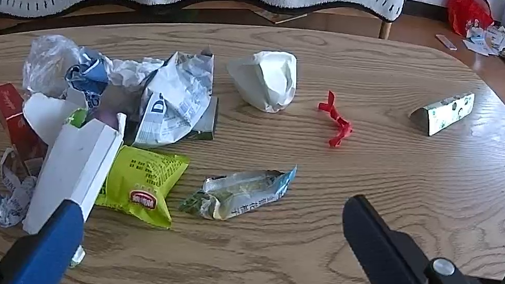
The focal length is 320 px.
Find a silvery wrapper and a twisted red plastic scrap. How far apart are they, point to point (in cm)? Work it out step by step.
Silvery wrapper: at (221, 199), depth ~ 25.2 cm
Twisted red plastic scrap: at (345, 126), depth ~ 31.3 cm
Gap across the image ~ 14.3 cm
Depth gap = 31.3 - 25.2 = 6.1 cm
Distance = sqrt(gap across the image**2 + depth gap**2) = sqrt(14.3**2 + 6.1**2) = 15.5 cm
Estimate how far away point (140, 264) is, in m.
0.22
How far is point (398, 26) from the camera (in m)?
1.61
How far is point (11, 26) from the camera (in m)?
0.99
